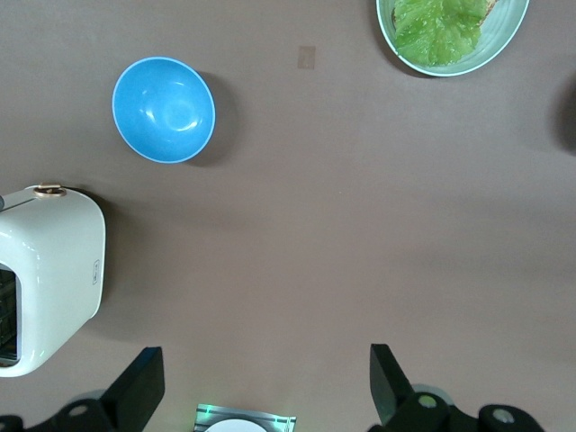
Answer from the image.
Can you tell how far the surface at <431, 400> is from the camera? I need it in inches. about 4.0 inches
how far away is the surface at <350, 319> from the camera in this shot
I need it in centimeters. about 61.3 centimeters
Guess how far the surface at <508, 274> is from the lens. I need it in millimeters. about 587 millimeters
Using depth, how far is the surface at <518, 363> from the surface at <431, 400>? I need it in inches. about 27.4 inches
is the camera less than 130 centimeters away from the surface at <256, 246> yep
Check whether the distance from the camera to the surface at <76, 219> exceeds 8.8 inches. yep
